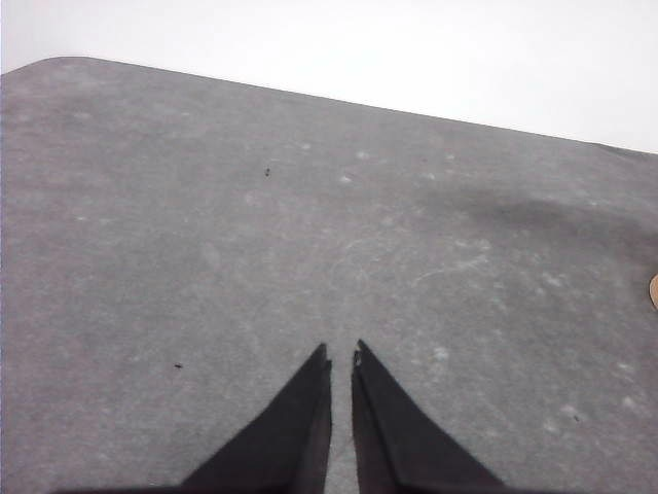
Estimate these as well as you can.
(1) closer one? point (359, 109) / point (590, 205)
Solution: point (590, 205)
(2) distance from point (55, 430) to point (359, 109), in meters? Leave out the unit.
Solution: 0.569
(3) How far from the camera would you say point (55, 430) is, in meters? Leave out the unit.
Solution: 0.208
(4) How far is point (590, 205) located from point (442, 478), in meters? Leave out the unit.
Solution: 0.526
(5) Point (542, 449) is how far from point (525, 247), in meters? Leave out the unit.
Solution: 0.211
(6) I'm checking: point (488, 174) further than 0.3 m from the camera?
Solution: yes
